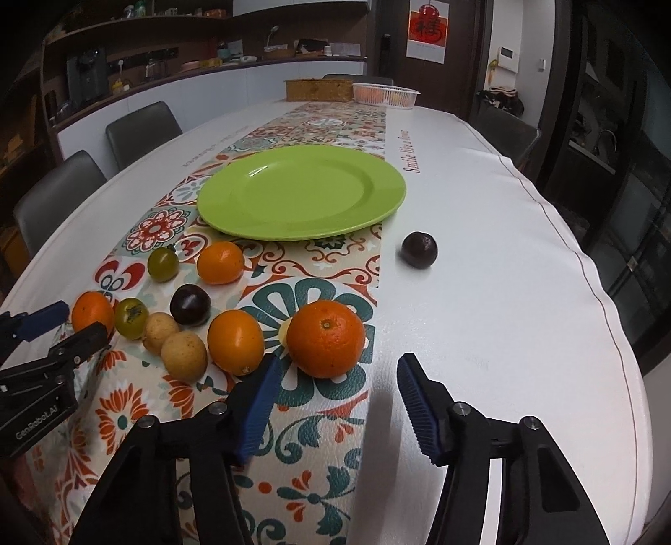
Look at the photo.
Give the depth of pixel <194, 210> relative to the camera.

about 24.8 cm

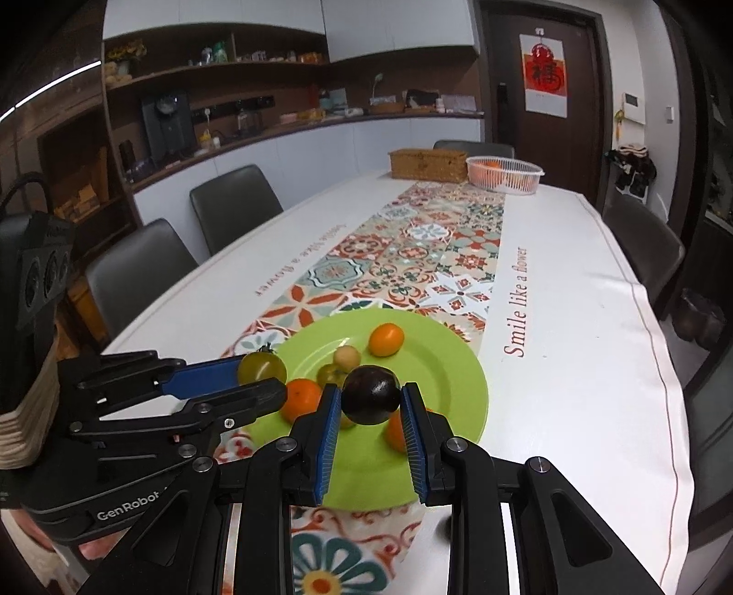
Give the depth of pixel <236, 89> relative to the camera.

about 117.3 cm

